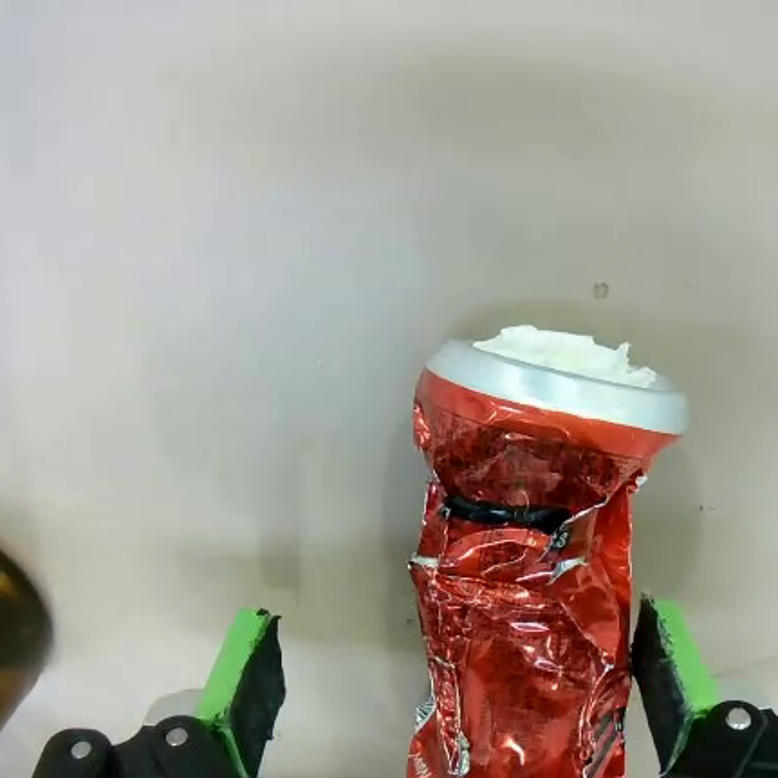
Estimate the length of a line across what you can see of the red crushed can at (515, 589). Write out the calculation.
Actual size ≈ 4.4 cm
Endpoints: (413, 586), (631, 594)
Apparent size = √((631 - 413)² + (594 - 586)²) = 218 px
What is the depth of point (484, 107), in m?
0.127
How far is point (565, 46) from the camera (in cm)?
12.3
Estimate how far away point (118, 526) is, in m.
0.156
